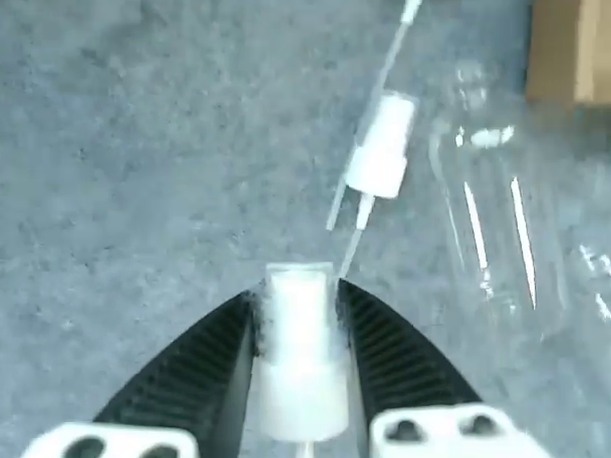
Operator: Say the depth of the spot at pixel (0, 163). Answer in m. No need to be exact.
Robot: 0.21 m.
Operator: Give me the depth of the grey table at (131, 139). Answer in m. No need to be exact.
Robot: 0.20 m.
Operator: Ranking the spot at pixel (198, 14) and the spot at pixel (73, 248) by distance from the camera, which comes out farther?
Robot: The spot at pixel (73, 248).
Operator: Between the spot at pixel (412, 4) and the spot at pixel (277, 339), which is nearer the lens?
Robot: The spot at pixel (277, 339).
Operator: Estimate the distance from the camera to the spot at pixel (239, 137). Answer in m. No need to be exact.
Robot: 0.20 m.
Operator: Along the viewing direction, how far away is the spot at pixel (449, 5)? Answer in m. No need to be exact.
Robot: 0.17 m.
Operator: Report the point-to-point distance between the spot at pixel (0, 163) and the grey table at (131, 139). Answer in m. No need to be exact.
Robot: 0.06 m.
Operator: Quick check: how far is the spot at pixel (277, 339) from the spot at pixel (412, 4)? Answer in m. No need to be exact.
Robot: 0.14 m.
